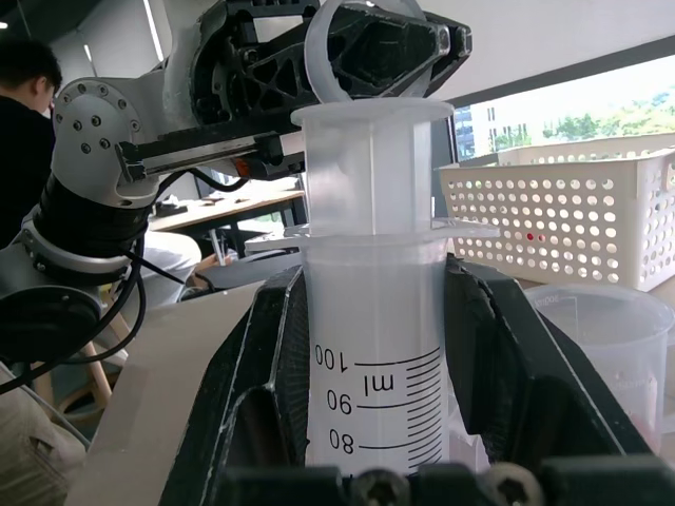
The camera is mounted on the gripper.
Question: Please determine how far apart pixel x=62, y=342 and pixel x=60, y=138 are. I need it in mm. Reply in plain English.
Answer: Around 133 mm.

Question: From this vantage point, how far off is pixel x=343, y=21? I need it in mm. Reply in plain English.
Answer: The camera is 102 mm from pixel x=343, y=21.

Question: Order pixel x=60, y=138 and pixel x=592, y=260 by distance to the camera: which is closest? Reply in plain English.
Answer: It looks like pixel x=60, y=138 is nearer.

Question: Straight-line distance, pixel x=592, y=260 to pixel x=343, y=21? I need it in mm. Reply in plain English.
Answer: Close to 407 mm.

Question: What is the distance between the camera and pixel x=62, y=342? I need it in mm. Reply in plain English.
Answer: 267 mm from the camera.

